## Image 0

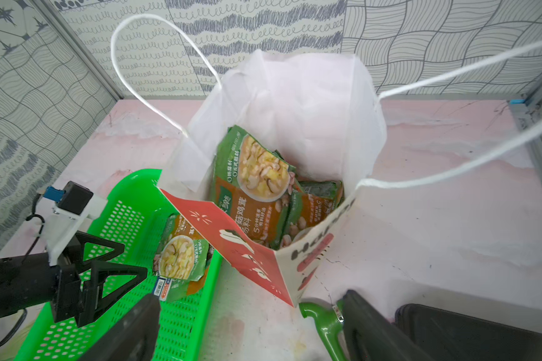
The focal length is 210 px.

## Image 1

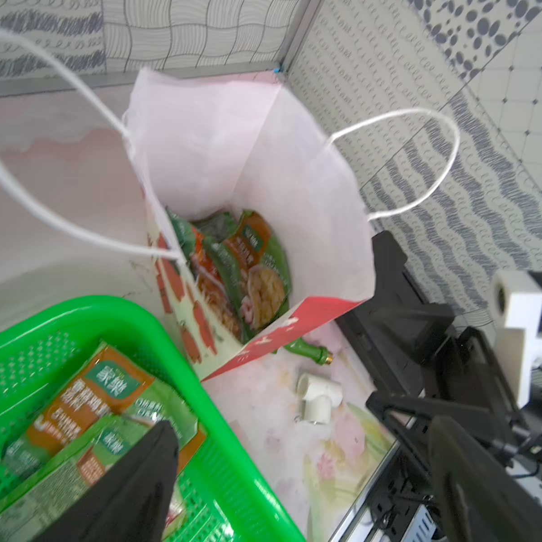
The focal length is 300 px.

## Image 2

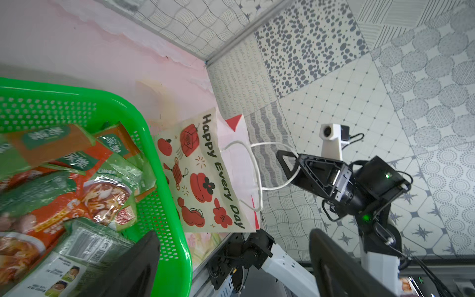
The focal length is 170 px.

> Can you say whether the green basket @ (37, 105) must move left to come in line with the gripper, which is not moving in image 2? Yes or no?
No.
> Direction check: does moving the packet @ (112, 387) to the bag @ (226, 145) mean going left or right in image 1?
right
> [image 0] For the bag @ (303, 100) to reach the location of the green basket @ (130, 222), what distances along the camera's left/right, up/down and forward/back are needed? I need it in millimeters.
317 left; 176 down; 176 forward
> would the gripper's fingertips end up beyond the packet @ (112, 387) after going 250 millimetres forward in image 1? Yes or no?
Yes.
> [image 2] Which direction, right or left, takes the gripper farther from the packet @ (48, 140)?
right
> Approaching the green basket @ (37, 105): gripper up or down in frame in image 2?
up
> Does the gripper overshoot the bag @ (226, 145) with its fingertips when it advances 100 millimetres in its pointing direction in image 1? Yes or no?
No.
